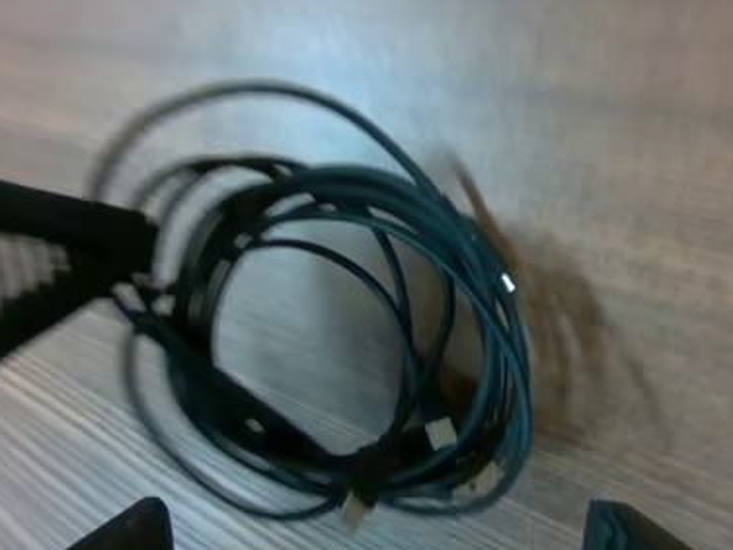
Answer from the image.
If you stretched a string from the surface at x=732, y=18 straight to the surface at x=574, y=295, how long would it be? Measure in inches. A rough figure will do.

That's roughly 4 in.

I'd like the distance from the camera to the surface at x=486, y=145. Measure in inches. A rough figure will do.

9 in.

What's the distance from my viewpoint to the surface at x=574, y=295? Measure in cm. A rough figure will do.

Its depth is about 21 cm.

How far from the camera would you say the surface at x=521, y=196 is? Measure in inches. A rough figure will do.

Depth: 9 in.

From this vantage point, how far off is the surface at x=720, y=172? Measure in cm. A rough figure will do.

Maybe 19 cm.

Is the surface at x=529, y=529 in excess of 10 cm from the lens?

yes

